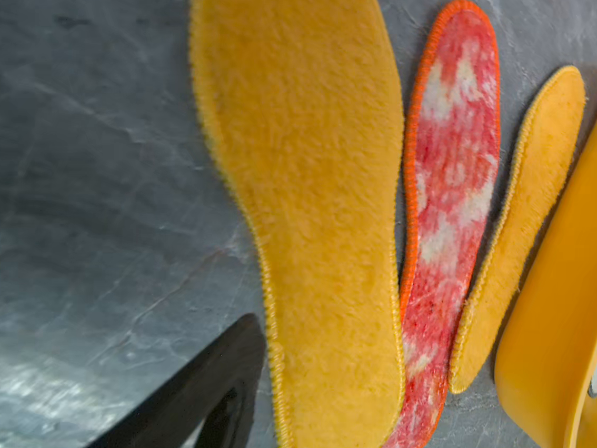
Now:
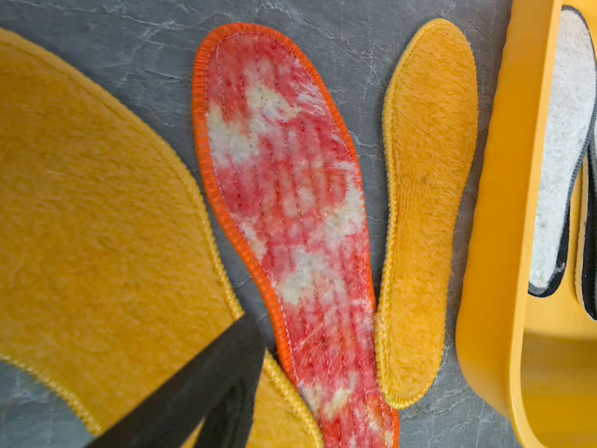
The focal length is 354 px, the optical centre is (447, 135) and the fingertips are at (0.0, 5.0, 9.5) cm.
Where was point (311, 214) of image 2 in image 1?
[459, 189]
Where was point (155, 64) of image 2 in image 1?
[409, 5]
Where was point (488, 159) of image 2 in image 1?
[571, 204]
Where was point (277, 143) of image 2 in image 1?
[459, 116]
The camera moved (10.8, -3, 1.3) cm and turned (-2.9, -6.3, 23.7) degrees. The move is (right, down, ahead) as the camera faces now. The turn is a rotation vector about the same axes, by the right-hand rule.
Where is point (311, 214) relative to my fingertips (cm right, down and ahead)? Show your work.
In image 1: (459, 189)
Lens distortion: small
Corrected for the turn = (459, 189) rotated by (2.9, 6.3, -23.7) degrees = (514, 154)
Parallax in x = 514 - 311 = 203 px
Pixels from centre = 514 - 447 = 67 px
Depth = (focal length × move right - pixels from centre × move ahead) / parallax = (354 × 10.8 - 67 × 1.3) / 203 = (3823.2 - 87.1) / 203 = 3736.1 / 203 = 18.4 cm
Right of the camera ≈ -7.1 cm
Down from the camera ≈ 3.9 cm
From the fingertips = (right, down, depth) - fingertips = (-7.1, 3.9, 18.4) - (0.0, 5.0, 9.5) = (-7.1, -1.1, 8.9) cm
Between the fingers? no
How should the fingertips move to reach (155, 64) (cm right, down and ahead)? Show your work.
In image 1: (409, 5)
Lens distortion: small
Corrected for the turn = (409, 5) rotated by (2.9, 6.3, -23.7) degrees = (394, 5)
Parallax in x = 394 - 155 = 239 px
Pixels from centre = 394 - 447 = -53 px
Depth = (focal length × move right - pixels from centre × move ahead) / parallax = (354 × 10.8 - (-53) × 1.3) / 239 = (3823.2 - (-68.9)) / 239 = 3892.1 / 239 = 16.3 cm
Right of the camera ≈ -13.5 cm
Down from the camera ≈ -3.1 cm
From the fingertips = (right, down, depth) - fingertips = (-13.5, -3.1, 16.3) - (0.0, 5.0, 9.5) = (-13.5, -8.1, 6.8) cm
Between the fingers? no
